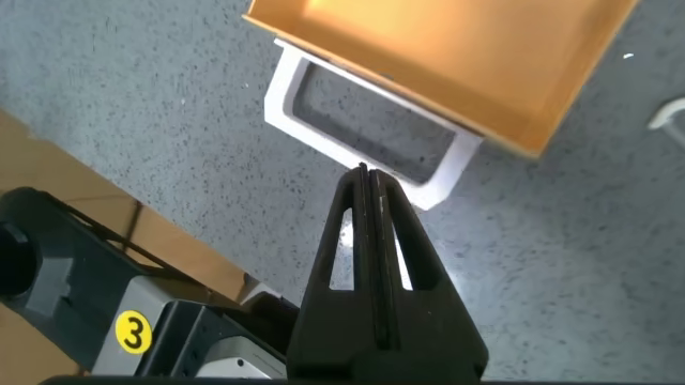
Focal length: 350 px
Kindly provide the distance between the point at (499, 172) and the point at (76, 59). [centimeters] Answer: approx. 41.3 cm
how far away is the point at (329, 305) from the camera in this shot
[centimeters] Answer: approx. 7.9 cm
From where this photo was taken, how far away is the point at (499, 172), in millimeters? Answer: approx. 240 mm
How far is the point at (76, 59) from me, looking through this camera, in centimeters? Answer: approx. 35.0 cm
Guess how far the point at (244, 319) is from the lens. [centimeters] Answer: approx. 39.1 cm
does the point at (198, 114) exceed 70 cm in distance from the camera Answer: nope
